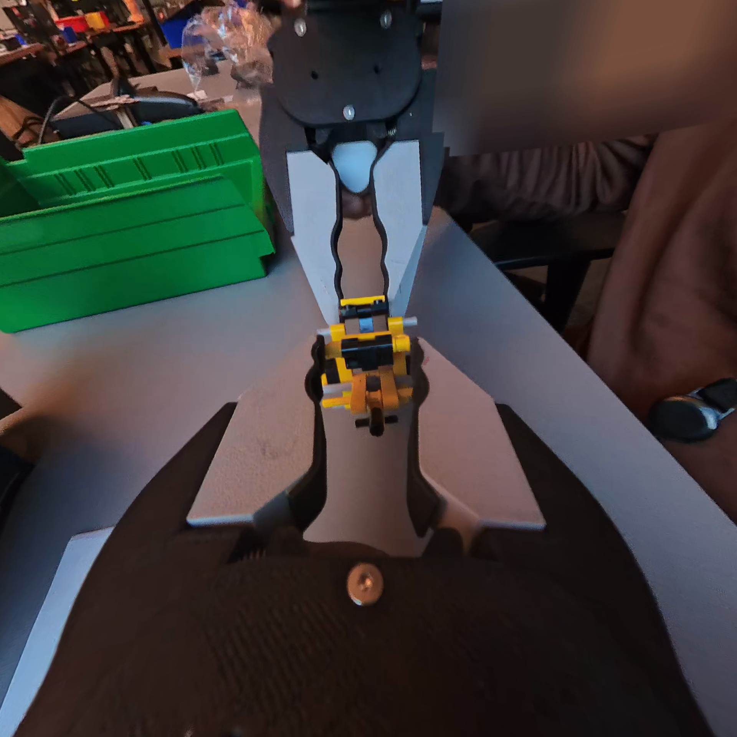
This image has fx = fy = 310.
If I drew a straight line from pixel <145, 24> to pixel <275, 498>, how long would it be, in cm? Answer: roughly 598.4 cm
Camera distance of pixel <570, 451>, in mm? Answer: Approximately 182 mm.
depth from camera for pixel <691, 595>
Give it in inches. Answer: It's roughly 5.4 in from the lens.
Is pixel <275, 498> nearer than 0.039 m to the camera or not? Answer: No
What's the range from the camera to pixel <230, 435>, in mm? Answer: Looks like 82 mm.
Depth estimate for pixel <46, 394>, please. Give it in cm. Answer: Maybe 25.4 cm.
